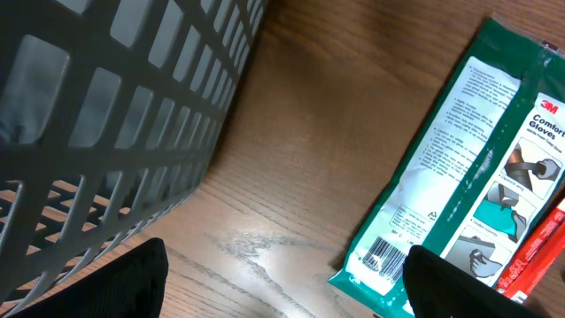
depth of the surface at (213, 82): 199 mm
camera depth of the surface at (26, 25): 64 mm
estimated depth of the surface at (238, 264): 301 mm
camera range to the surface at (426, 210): 266 mm
